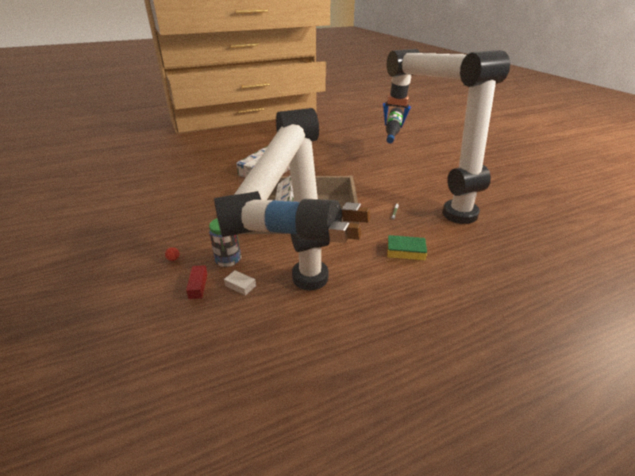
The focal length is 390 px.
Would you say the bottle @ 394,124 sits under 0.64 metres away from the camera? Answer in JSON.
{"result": false}
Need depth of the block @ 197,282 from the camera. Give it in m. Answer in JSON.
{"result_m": 1.00}
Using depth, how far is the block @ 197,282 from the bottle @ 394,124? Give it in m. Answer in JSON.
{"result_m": 1.03}
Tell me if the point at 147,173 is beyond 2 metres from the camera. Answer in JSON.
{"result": false}
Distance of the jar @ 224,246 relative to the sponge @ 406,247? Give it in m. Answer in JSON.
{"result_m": 0.52}
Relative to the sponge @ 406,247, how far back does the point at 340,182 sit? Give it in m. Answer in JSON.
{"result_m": 0.29}
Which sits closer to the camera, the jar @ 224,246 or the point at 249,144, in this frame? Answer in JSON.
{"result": "jar @ 224,246"}
